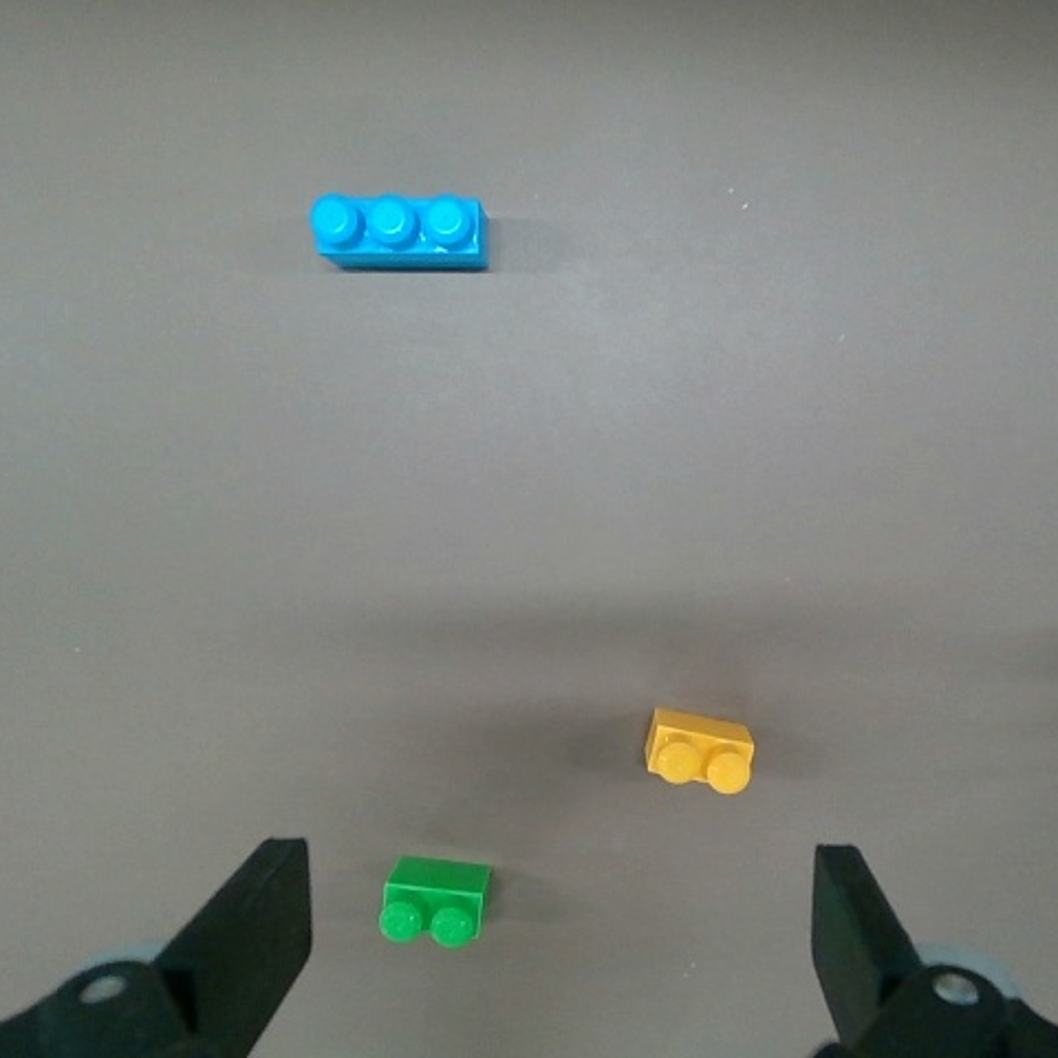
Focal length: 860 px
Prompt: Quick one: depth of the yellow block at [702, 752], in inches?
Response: 20.7 in.

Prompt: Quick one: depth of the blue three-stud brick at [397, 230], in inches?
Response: 18.7 in.

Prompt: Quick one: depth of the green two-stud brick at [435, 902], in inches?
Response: 20.9 in.

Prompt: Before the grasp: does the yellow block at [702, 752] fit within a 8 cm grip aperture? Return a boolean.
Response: True

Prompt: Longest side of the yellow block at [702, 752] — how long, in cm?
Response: 6.6 cm.

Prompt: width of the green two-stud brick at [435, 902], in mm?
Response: 65 mm.

